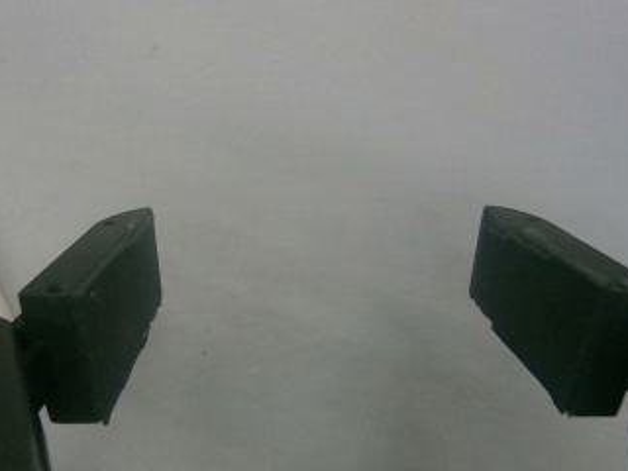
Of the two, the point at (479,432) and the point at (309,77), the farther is the point at (309,77).
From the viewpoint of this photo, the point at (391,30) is 19cm away.
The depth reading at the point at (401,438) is 11cm.
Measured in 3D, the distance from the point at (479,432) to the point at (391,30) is 16cm.
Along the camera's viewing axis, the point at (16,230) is 12cm out.
